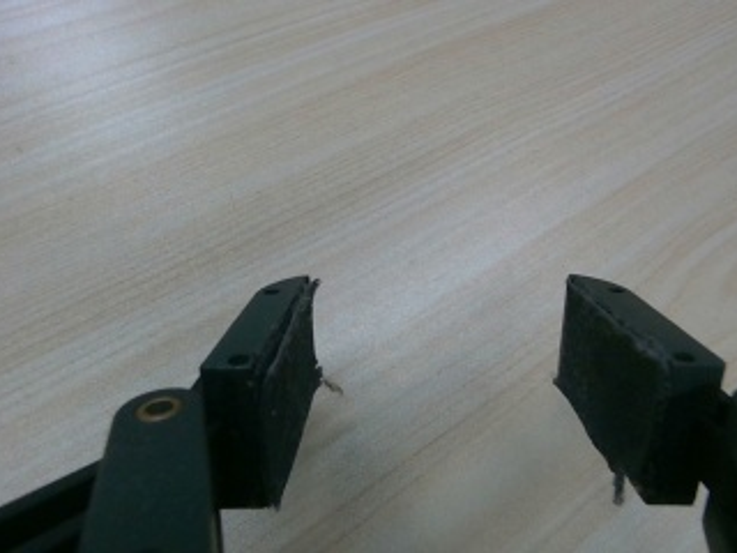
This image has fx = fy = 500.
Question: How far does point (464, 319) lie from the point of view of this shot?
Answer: About 129 mm from the camera.

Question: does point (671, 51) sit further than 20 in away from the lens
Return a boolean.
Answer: False

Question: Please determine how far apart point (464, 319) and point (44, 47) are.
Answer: About 158 mm apart.

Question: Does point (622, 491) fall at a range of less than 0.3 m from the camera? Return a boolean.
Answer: True

